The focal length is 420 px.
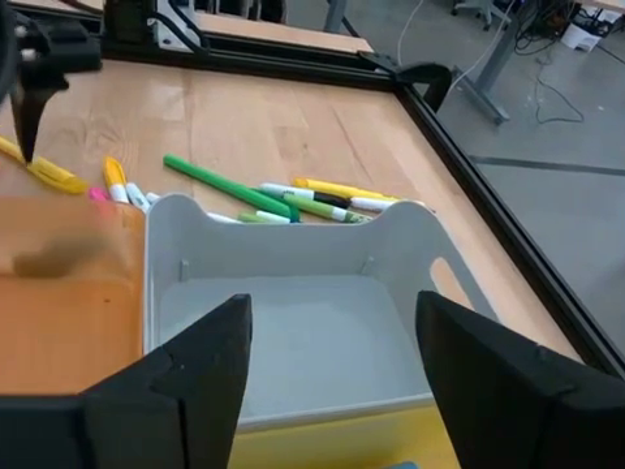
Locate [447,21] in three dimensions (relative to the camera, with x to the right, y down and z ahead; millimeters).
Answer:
(1192, -1895, 3815)

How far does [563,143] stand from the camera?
2770 mm

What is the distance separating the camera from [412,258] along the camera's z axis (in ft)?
1.030

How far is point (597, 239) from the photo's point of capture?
210.8 cm

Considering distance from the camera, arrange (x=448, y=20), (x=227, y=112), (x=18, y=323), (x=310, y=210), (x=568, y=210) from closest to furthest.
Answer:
(x=18, y=323) < (x=310, y=210) < (x=227, y=112) < (x=568, y=210) < (x=448, y=20)

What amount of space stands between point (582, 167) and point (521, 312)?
8.896 ft

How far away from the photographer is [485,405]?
0.075m

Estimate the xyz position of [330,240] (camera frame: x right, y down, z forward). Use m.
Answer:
(0.012, 0.004, 0.308)

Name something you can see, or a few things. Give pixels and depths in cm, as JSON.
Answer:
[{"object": "grey tray", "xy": [288, 313], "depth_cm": 30.3}]

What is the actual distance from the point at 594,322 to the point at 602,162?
2.892 m

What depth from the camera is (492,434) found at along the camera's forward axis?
0.074 m

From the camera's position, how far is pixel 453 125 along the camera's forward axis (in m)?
2.565

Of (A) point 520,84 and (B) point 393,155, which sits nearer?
(B) point 393,155

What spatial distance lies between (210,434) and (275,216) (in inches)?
11.82

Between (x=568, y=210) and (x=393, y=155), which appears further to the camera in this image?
(x=568, y=210)

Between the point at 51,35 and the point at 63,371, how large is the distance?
210mm

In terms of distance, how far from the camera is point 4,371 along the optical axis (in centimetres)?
22.5

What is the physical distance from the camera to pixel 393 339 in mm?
313
